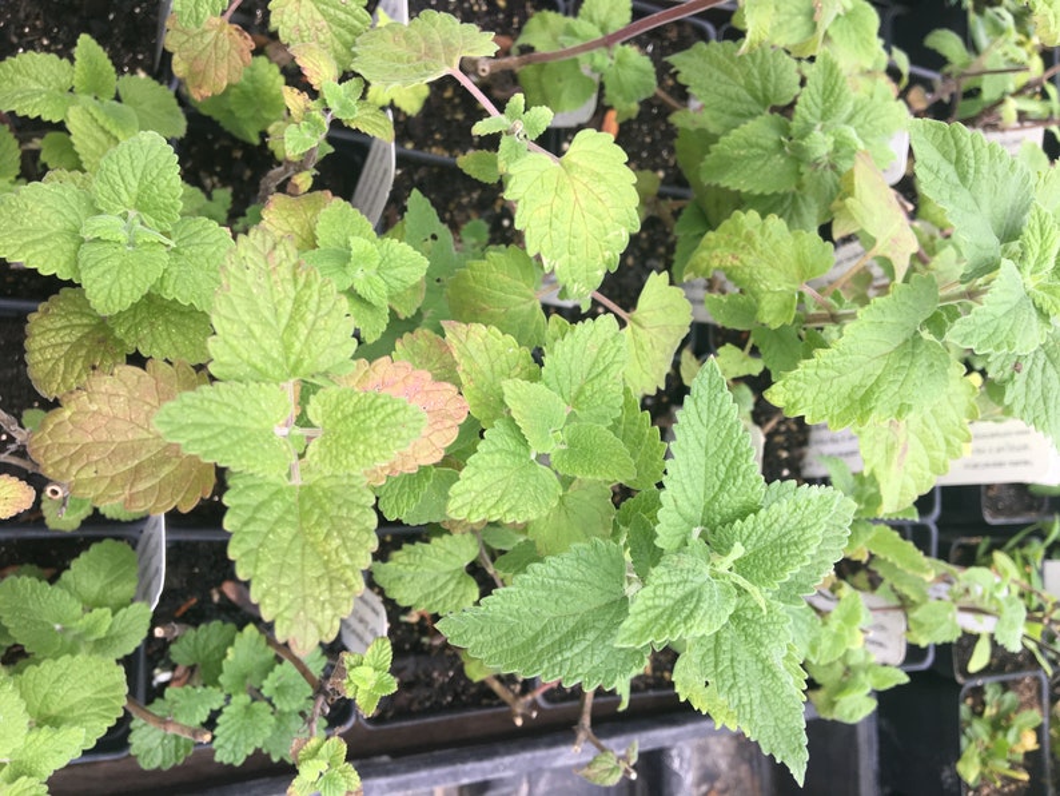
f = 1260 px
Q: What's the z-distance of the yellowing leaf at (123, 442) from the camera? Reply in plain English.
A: About 0.403 m from the camera.
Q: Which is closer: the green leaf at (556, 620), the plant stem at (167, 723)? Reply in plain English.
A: The green leaf is the nearer one.
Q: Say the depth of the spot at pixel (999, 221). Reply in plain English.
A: Around 0.458 m.
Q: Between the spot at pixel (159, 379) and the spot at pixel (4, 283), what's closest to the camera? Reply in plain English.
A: Looks like the spot at pixel (159, 379).
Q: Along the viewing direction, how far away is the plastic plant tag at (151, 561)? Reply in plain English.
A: 0.483 m or so.
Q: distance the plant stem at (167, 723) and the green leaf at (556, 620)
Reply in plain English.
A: About 0.171 m.
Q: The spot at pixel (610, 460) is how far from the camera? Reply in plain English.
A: It's 0.429 m away.
